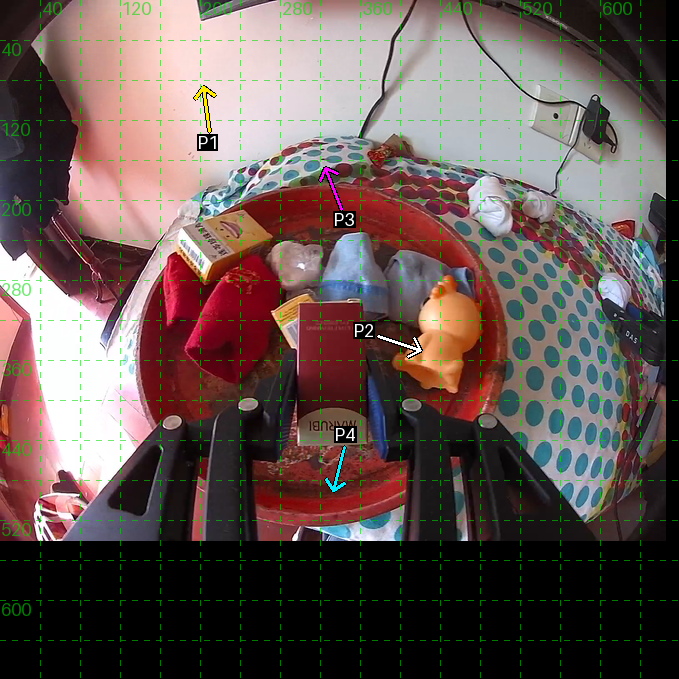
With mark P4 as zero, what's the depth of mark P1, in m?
0.224 m more distance.

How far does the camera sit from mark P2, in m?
About 0.151 m.

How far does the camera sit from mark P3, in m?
It's roughly 0.333 m from the lens.

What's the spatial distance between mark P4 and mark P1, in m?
I'd say 0.656 m.

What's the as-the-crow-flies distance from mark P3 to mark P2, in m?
It's about 0.282 m.

